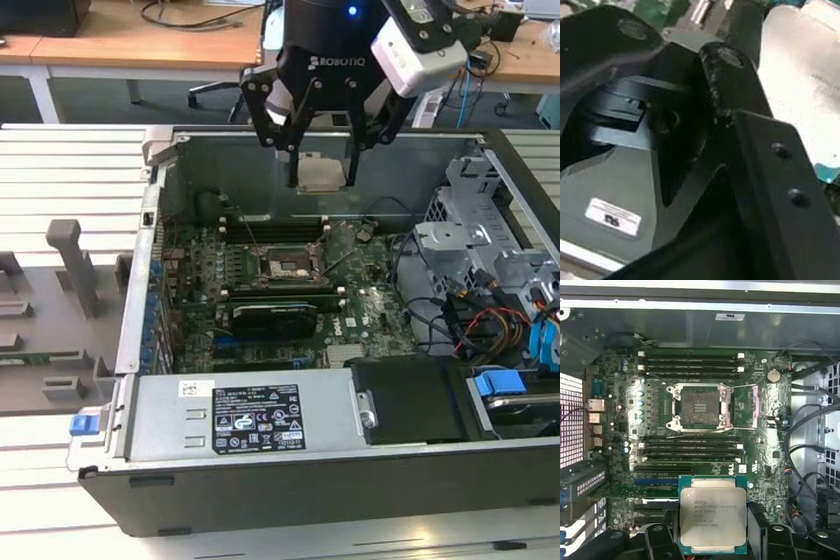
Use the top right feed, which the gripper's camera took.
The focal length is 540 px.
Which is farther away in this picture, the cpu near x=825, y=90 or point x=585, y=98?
cpu near x=825, y=90
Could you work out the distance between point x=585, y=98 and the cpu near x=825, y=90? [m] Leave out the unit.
0.066
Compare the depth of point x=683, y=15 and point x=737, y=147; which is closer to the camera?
point x=737, y=147
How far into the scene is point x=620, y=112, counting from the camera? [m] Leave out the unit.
0.107
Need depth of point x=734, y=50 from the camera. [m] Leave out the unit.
0.116
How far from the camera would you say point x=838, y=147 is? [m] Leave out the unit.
0.152
